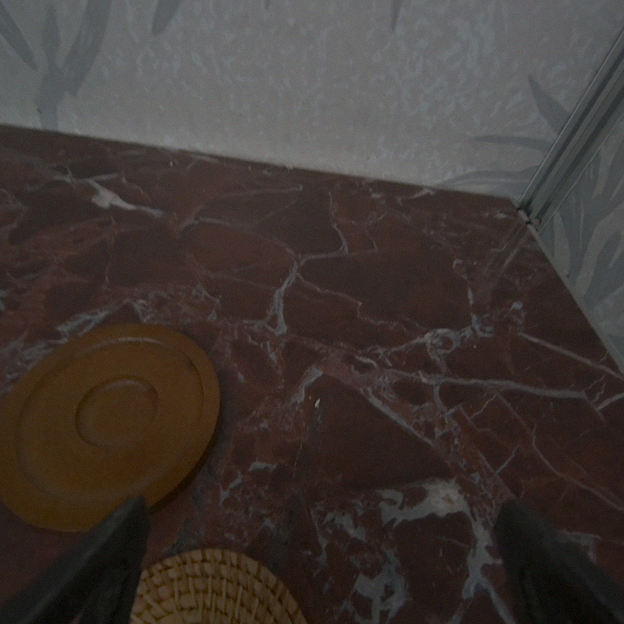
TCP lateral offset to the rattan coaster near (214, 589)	left: 43 mm
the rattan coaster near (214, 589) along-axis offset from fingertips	25 mm
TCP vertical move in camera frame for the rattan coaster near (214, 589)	down
